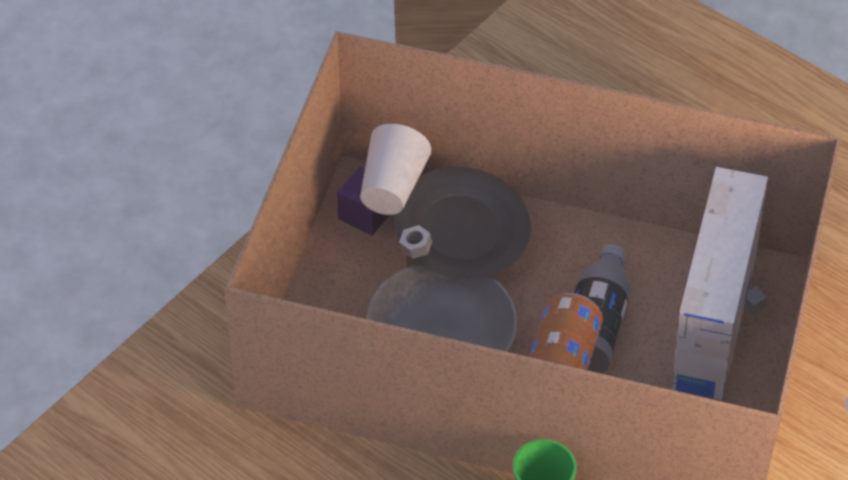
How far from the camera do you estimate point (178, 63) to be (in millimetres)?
4129

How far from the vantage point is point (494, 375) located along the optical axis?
2306 millimetres

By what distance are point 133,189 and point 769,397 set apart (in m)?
1.720

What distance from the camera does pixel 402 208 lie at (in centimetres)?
255.6

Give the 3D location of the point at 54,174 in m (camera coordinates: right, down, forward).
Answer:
(-0.670, -0.119, 3.953)

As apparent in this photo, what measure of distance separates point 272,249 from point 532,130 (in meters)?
0.353

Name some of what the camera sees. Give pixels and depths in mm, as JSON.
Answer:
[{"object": "nut", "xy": [413, 236], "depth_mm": 2549}, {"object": "box", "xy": [718, 283], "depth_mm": 2392}]

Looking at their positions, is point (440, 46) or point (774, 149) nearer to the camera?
point (774, 149)

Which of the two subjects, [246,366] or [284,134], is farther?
[284,134]

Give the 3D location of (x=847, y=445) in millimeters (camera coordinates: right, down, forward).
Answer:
(480, 233, 2469)

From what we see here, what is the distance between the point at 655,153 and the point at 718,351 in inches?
11.02

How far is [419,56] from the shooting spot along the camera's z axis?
2.552 m

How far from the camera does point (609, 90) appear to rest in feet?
8.233

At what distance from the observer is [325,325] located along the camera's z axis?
2.322m

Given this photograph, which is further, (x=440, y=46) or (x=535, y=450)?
(x=440, y=46)

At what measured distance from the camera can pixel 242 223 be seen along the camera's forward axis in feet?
12.745

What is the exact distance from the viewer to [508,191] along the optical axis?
8.570 ft

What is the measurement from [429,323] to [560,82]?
0.321 metres
